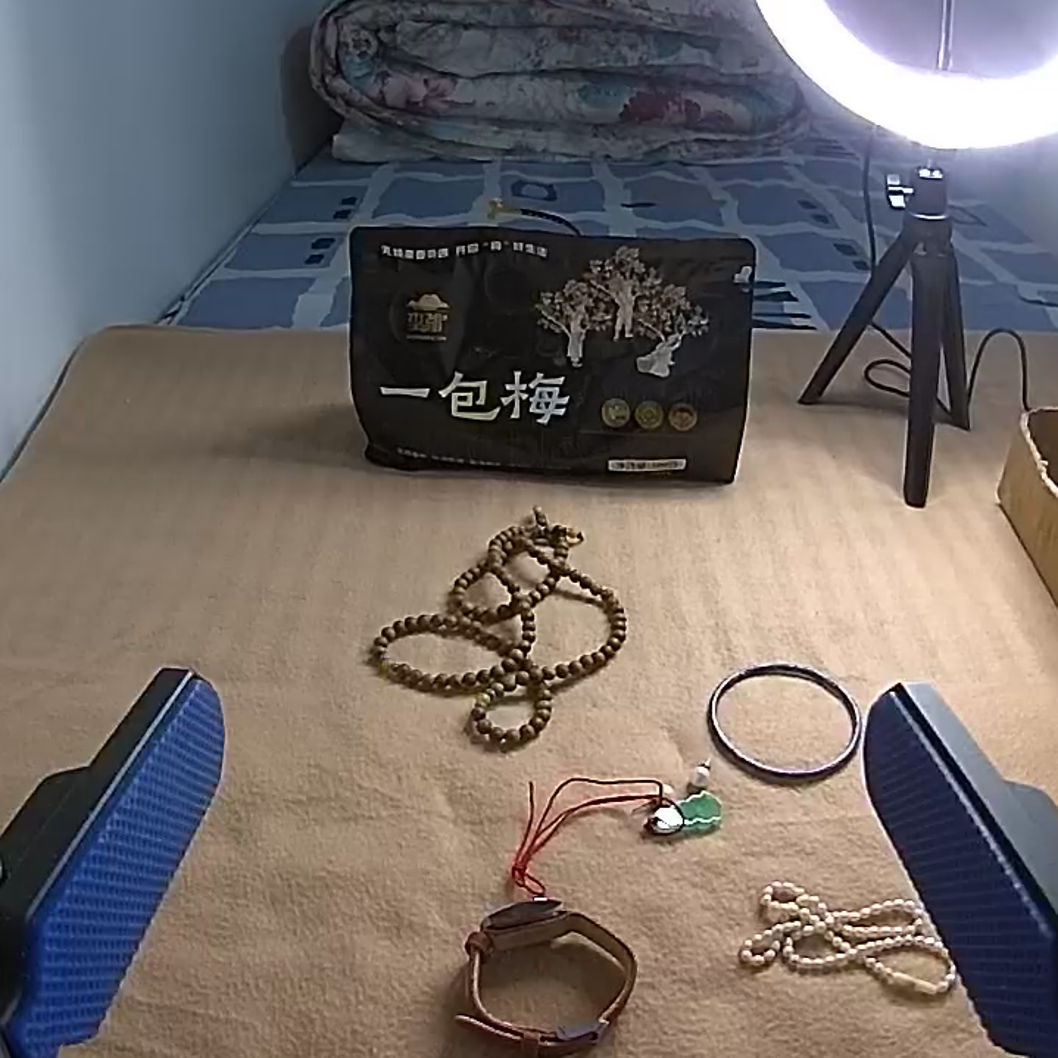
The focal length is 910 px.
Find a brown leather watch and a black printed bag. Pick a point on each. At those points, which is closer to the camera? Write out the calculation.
Brown leather watch: pixel (526, 924), depth ≈ 28.4 cm
Black printed bag: pixel (542, 353), depth ≈ 52.8 cm
Depths: 28.4 < 52.8
Answer: brown leather watch
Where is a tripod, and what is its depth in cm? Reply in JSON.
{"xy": [926, 233], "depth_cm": 51.0}
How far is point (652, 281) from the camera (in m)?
0.505
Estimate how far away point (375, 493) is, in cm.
53.3
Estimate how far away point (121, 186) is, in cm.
71.8
